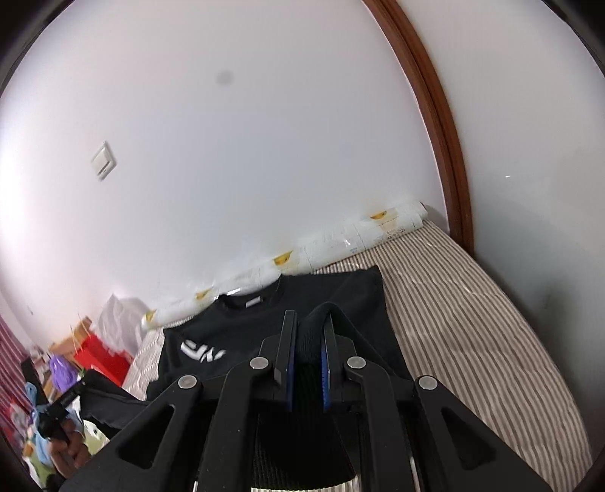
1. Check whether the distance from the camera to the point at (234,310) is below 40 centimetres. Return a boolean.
False
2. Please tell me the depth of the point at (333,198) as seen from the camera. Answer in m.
Depth: 0.530 metres.
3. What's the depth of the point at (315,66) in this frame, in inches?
14.7 inches, roughly.
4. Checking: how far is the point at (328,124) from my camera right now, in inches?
Maybe 17.5 inches.
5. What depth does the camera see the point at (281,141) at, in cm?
I'd say 46.4 centimetres.
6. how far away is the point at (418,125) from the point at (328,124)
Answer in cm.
Around 21.2 centimetres.
